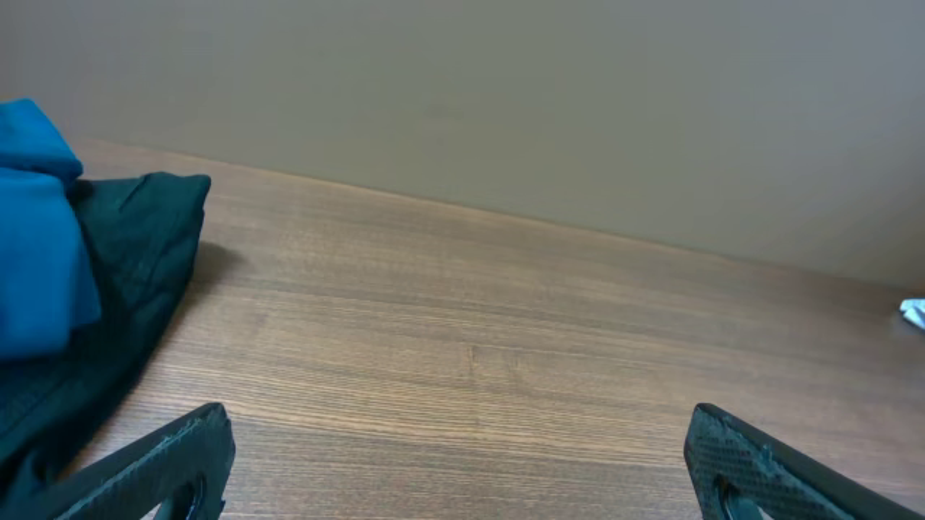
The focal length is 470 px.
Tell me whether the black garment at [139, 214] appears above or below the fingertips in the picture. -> Above.
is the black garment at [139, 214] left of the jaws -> Yes.
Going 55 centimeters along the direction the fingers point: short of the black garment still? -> No.
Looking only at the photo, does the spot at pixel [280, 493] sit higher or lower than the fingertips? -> Lower.
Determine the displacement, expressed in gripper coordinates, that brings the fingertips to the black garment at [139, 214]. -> Left 23.4 centimeters, then down 4.6 centimeters, then forward 24.6 centimeters.
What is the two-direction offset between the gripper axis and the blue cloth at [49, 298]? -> Left 20.8 centimeters, then down 4.8 centimeters.
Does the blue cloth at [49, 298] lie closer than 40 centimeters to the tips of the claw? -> Yes.
